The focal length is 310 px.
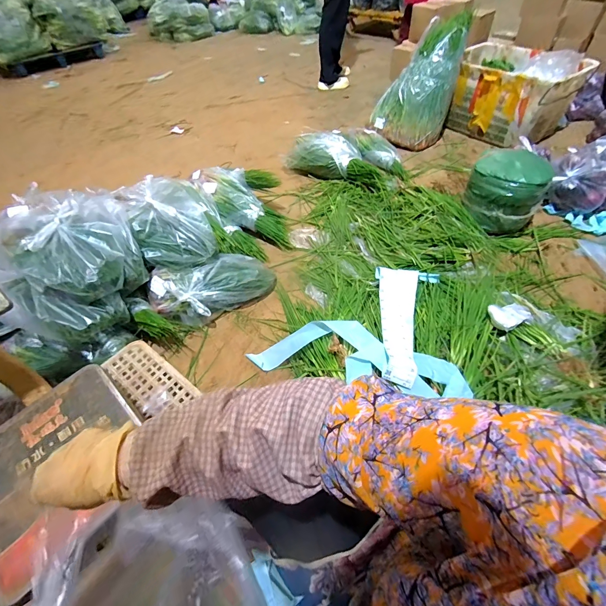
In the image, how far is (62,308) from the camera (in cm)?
85.4

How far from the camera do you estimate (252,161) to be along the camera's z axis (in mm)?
1818

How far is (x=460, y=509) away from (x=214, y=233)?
112.2 cm

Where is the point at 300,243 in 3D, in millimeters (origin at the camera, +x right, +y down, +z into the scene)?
(-12, -260, 1361)

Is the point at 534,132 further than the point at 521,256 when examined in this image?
Yes

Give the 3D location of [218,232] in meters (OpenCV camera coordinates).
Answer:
(-0.317, -0.266, 1.176)

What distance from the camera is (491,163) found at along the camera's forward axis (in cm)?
121.5

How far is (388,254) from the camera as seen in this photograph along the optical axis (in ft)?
4.11

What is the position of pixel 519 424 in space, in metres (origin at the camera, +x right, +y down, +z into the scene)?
(0.122, 0.069, 0.176)

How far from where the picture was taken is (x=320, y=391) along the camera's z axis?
28.9 cm

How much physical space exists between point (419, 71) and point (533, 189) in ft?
3.12

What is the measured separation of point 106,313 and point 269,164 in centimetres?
124.5

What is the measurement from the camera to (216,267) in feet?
3.64

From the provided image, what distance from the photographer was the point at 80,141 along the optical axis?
6.718 feet

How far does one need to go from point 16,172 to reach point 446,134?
2621 millimetres

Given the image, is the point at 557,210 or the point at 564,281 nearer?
the point at 564,281

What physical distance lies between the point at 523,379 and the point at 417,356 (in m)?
0.26

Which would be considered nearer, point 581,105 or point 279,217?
point 279,217

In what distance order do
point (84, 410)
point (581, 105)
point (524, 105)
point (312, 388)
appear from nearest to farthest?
point (312, 388) < point (84, 410) < point (524, 105) < point (581, 105)

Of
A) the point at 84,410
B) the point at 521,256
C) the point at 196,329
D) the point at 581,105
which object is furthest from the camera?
the point at 581,105

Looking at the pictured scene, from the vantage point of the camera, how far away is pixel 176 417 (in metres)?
0.32

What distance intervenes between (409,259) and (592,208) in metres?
0.82

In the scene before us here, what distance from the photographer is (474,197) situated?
1316 millimetres
